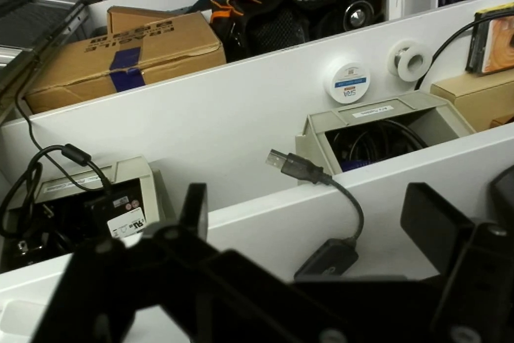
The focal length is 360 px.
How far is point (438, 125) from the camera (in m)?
0.509
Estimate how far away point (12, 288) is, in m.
0.237
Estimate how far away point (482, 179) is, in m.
0.286
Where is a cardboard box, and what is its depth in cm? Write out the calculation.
Position in the image: (102, 65)
Opposite edges: (33, 84), (215, 36)
Apparent span = √((215 − 33)² + (84 − 36)²) = 188 px
Real span ≈ 31.5 cm
Distance = focal length × real span ÷ apparent span = 360 × 31.5 ÷ 188 = 60.3 cm
